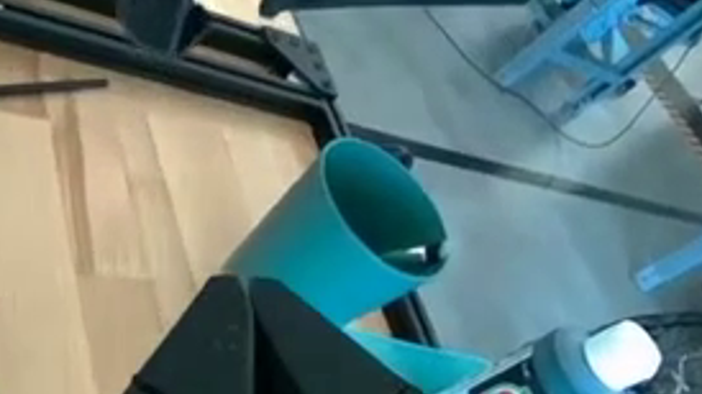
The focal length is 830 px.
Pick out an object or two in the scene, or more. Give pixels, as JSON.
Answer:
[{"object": "teal cup", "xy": [370, 218]}]

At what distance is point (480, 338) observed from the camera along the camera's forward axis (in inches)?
90.13

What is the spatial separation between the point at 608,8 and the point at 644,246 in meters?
0.91

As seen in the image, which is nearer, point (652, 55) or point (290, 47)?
point (290, 47)

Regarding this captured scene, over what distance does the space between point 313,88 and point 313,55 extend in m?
0.04

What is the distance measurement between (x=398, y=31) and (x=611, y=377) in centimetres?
282.1

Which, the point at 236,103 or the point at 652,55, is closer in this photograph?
the point at 236,103

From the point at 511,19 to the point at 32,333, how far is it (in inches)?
151.06

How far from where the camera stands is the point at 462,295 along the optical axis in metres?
2.35

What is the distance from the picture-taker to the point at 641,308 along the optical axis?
309.4 centimetres

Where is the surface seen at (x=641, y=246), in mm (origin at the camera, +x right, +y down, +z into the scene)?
(1066, 184, 3443)

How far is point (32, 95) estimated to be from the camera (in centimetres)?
47.7

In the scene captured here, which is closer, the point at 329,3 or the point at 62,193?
the point at 329,3

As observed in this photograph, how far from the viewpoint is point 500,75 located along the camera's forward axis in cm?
349.1

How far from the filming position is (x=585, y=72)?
3.70m

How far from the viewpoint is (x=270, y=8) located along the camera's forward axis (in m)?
0.26

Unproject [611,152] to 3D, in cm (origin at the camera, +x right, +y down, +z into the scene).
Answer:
(108.1, -19.8, 387.2)

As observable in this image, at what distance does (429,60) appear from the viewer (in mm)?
3203
